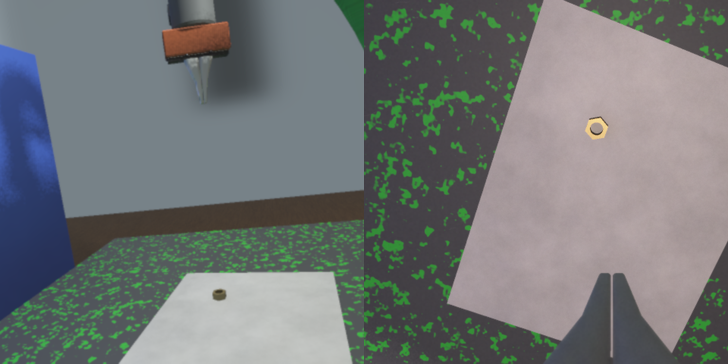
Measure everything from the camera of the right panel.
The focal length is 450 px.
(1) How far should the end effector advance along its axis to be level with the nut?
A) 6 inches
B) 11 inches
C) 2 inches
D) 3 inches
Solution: B) 11 inches
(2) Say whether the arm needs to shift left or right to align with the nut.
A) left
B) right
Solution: A) left
